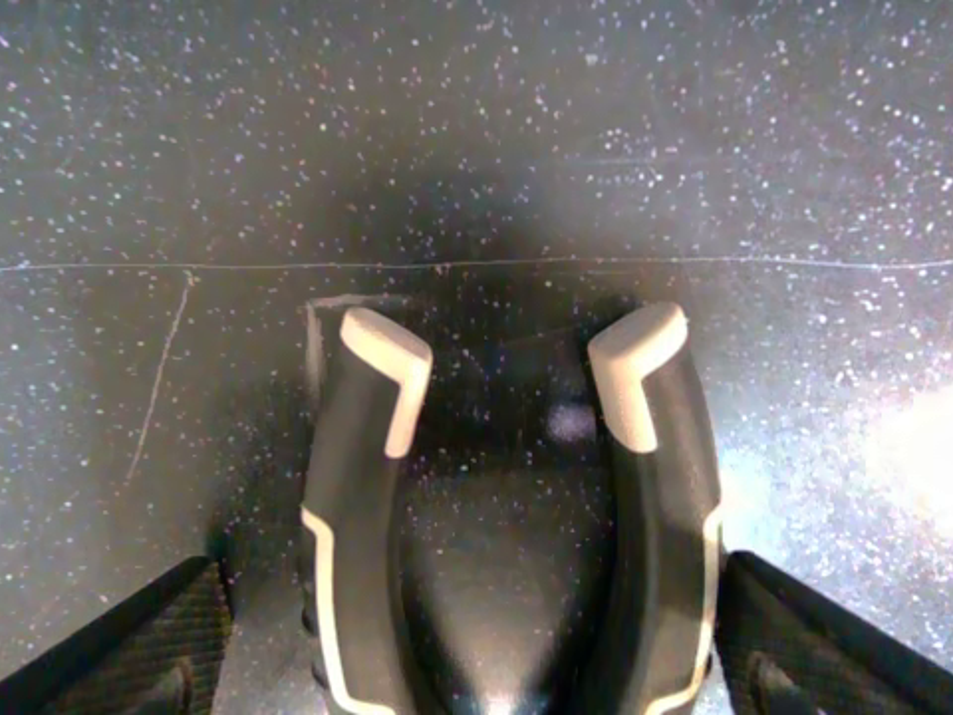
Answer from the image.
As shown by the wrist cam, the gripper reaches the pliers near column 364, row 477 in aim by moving up.
